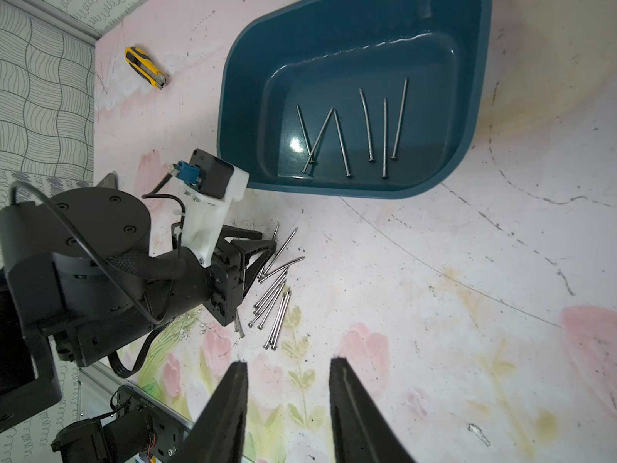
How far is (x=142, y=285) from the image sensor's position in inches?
6.89

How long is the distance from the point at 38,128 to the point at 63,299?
638mm

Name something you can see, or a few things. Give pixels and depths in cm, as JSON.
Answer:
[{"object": "storage box", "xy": [240, 119], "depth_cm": 31.0}]

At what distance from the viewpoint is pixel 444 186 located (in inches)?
9.71

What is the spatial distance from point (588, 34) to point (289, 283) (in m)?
0.32

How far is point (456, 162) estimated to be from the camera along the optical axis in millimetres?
184

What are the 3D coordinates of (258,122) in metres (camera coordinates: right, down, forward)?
(-0.065, -0.132, 0.329)

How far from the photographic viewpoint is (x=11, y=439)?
504 millimetres

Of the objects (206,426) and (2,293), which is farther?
(2,293)

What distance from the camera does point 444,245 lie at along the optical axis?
0.811 ft

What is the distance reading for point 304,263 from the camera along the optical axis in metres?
0.31

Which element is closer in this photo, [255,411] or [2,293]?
[2,293]

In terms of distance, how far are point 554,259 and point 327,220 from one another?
18.8 centimetres

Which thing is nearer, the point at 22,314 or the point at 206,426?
the point at 206,426

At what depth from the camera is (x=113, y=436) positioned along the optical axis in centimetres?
40.1

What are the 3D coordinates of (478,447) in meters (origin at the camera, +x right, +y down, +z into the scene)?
(0.142, 0.170, 0.237)

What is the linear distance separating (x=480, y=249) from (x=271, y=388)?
28.0 centimetres

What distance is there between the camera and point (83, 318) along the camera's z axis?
160 millimetres
